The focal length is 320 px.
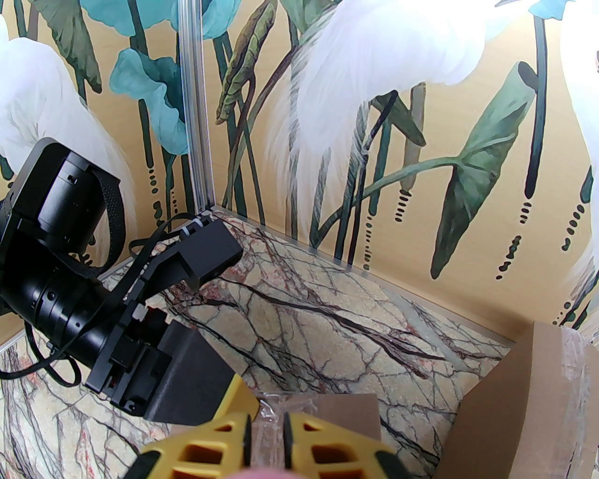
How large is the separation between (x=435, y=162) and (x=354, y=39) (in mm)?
204

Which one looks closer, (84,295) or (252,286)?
(84,295)

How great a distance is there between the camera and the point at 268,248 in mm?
577

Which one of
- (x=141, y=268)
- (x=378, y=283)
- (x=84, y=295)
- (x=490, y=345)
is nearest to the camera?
(x=84, y=295)

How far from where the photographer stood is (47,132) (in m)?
0.39

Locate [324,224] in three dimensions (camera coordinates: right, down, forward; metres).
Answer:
(0.098, -0.032, 0.556)

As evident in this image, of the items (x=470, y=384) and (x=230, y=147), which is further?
(x=230, y=147)

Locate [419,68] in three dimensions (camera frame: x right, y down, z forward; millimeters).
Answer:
(192, -223, 320)

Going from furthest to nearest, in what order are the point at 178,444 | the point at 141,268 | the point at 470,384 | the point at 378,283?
the point at 378,283 > the point at 470,384 > the point at 141,268 > the point at 178,444

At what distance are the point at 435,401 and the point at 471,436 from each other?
0.358 ft

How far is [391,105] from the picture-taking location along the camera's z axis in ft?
1.23

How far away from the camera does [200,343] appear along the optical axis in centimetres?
15.7

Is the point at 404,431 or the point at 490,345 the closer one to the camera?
the point at 404,431

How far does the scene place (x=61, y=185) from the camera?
159 millimetres

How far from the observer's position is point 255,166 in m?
0.60

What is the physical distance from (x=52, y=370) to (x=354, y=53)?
0.49m

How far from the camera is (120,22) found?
0.39 meters

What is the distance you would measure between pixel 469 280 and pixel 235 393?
41.8 centimetres

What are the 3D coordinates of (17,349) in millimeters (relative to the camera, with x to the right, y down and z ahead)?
(-424, 180, 365)

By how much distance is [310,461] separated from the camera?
0.06 m

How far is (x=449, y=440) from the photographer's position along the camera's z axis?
26.3 cm

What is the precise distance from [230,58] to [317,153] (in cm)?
24.4

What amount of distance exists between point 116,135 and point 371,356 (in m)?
0.56
